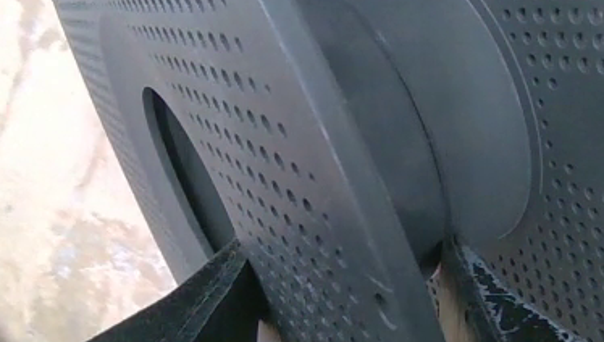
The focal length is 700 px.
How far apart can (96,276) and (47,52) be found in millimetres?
121

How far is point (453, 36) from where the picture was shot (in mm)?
135

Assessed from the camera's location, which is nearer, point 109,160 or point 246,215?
point 246,215

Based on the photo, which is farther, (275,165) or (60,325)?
(60,325)

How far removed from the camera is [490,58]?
136 mm

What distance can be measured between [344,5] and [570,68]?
0.047m

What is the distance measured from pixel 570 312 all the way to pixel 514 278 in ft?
0.059

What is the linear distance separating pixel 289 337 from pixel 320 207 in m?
0.045

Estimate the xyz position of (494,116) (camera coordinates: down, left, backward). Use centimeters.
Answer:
(-1.1, -3.9, -13.6)

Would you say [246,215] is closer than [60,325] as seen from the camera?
Yes

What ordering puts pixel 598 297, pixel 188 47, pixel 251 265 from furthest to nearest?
1. pixel 598 297
2. pixel 251 265
3. pixel 188 47

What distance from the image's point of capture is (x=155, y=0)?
0.101m

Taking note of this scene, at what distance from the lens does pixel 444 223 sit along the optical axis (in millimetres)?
141

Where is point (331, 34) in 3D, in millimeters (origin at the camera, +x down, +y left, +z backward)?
(-26, -6, -134)

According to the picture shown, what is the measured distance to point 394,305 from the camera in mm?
70

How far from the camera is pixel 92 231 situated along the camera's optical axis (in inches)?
14.83

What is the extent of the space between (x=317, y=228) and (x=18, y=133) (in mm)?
343

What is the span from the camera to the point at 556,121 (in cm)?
13.1

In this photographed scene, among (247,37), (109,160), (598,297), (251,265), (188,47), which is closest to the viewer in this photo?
(247,37)

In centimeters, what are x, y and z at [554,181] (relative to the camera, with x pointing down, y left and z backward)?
(0.2, -5.3, -13.9)

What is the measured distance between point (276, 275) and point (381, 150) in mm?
35

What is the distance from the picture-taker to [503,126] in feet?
0.451

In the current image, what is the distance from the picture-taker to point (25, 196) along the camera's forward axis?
388mm
